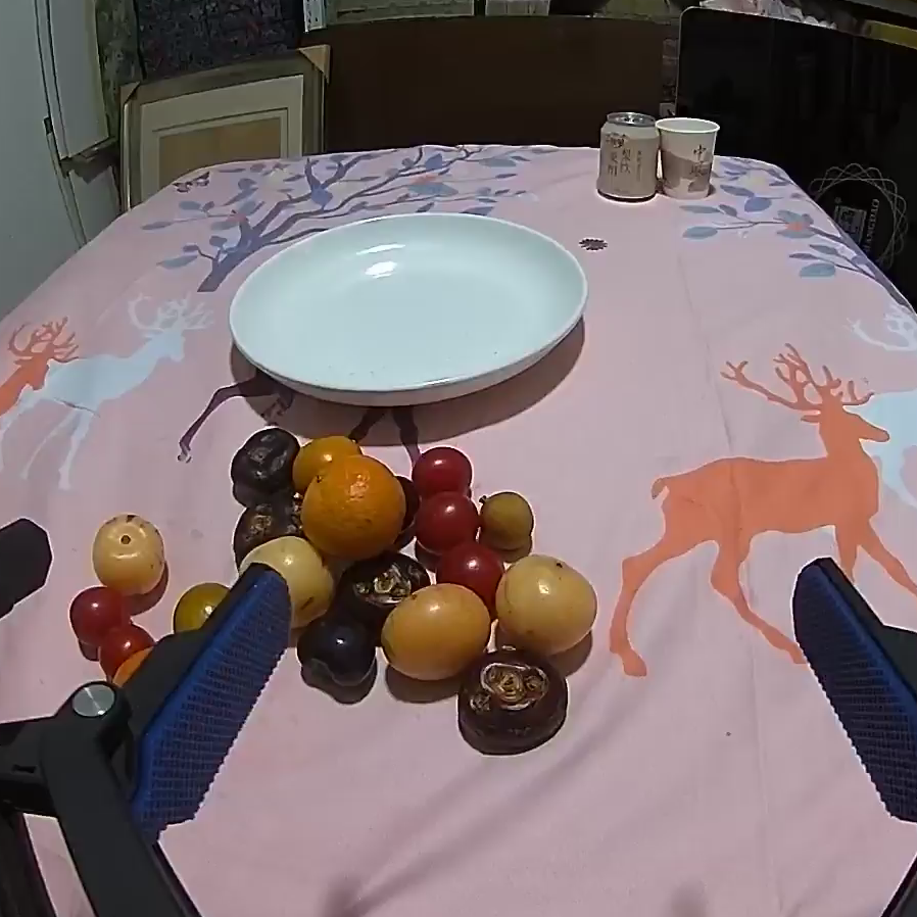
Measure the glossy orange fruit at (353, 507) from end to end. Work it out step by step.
Physical size ≈ 4.4 cm
Edge pixels: (353, 454), (353, 560)
Size in the image = 560 - 454 = 106 px
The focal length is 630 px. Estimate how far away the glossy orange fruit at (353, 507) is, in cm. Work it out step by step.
Depth = focal length · physical size / size in the image = 630 · 4.4 / 106 = 26.2 cm
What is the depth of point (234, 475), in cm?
30.9
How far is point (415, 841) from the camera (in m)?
0.179
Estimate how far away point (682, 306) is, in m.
0.484
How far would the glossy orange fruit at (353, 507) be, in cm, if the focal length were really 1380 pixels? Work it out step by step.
Depth = focal length · physical size / size in the image = 1380 · 4.4 / 106 = 57.3 cm
